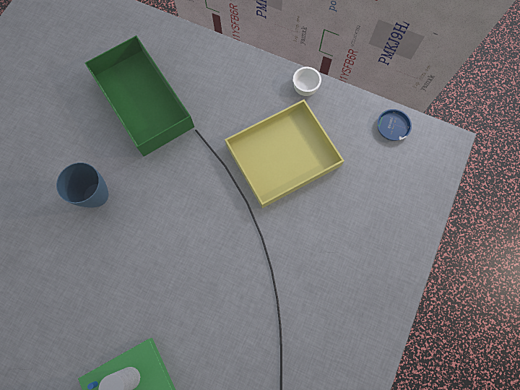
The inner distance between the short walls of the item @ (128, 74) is 0.169 m.
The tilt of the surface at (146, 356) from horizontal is 0 degrees.
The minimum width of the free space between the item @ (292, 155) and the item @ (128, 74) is 0.059 m.
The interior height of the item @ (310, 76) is 0.017 m.
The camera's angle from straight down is 16 degrees.
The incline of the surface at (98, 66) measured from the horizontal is 90 degrees.
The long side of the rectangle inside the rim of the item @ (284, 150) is 0.137 m.
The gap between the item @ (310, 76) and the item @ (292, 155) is 0.015 m.
